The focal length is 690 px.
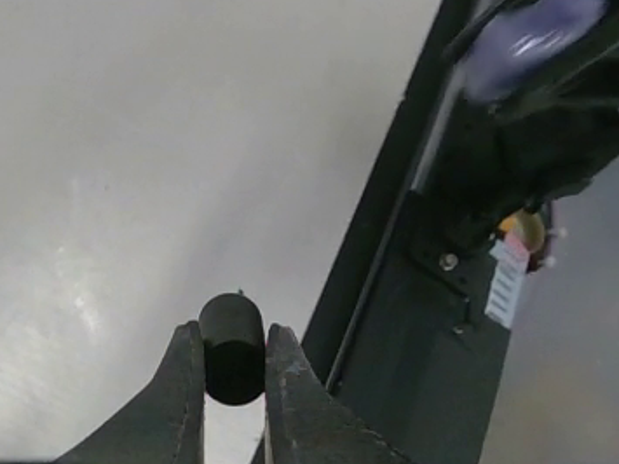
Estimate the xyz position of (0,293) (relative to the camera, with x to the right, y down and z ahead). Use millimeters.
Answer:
(-182, 36, 387)

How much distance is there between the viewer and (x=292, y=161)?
0.525m

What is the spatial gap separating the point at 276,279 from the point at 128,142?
140mm

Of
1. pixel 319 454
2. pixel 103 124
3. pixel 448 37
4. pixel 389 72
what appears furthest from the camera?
pixel 448 37

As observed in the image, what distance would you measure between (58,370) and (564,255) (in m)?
0.462

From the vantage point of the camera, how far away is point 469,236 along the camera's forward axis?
1.900 ft

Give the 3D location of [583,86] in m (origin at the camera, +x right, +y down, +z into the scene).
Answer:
(0.087, -0.046, 0.228)

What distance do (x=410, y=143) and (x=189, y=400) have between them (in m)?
0.515

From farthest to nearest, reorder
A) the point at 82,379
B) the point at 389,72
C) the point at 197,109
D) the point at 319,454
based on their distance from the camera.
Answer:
1. the point at 389,72
2. the point at 197,109
3. the point at 82,379
4. the point at 319,454

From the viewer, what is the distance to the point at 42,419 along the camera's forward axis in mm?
377

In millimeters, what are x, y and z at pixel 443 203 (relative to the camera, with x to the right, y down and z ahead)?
(109, -23, 579)

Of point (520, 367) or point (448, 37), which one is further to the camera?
point (448, 37)

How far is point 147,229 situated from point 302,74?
19.4 centimetres

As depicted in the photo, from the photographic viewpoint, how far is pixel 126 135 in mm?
461

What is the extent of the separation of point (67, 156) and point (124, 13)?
0.410 ft

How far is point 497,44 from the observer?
0.720ft

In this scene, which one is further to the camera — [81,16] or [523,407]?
[523,407]

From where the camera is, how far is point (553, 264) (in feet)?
2.079

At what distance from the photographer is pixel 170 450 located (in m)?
0.081

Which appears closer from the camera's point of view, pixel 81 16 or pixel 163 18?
pixel 81 16

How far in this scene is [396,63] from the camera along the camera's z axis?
0.615 meters

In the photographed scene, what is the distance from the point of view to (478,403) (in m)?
0.535

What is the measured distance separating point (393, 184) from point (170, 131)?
192mm
